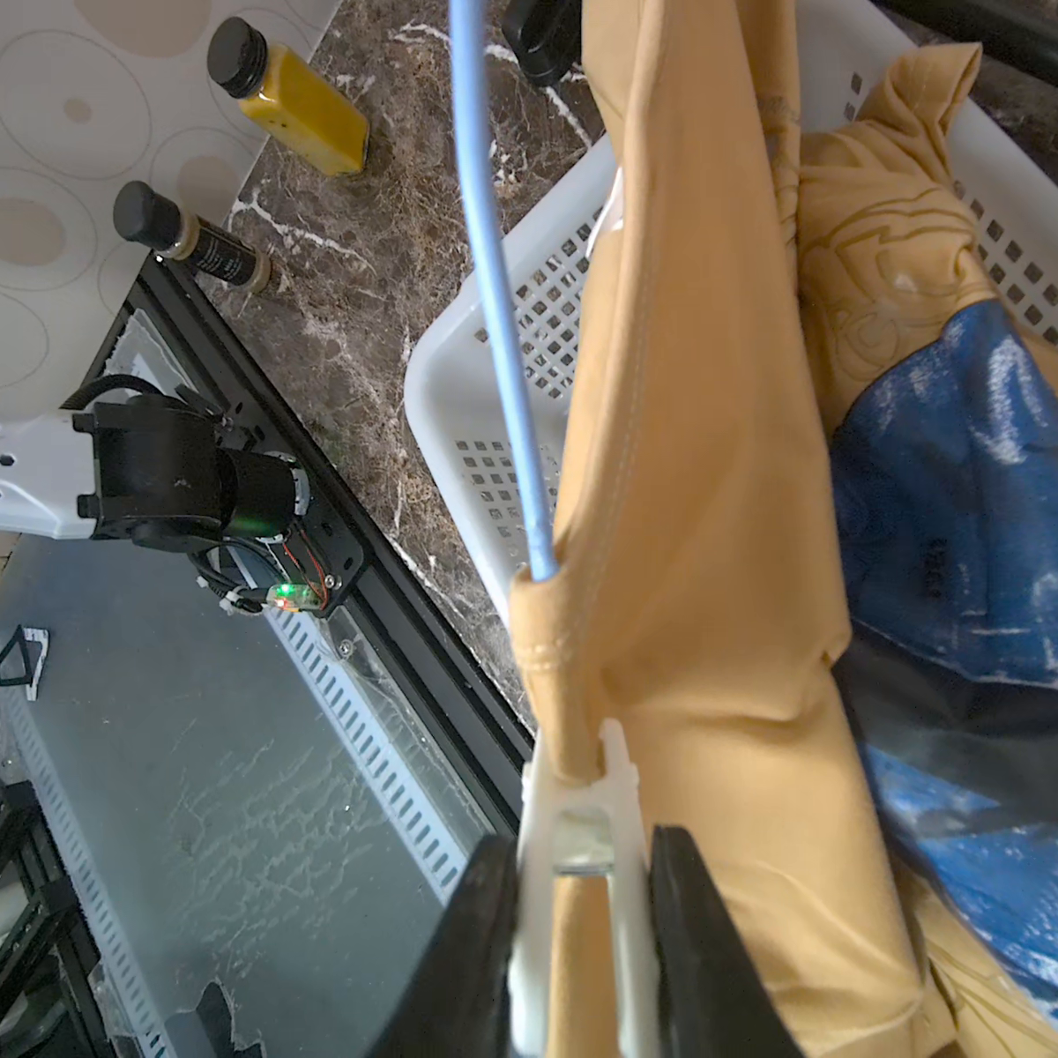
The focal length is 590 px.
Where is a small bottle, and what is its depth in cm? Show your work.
Position in the image: (279, 90)
Edges: (265, 130), (310, 70)
Size in pixels = sqrt((310 - 265)**2 + (130 - 70)**2) = 75 px
Physical size ~ 5.1 cm
Depth = focal length * physical size / size in pixels = 590 * 5.1 / 75 = 40.1 cm
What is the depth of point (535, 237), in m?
0.290
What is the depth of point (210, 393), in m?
0.534
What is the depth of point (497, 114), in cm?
42.8
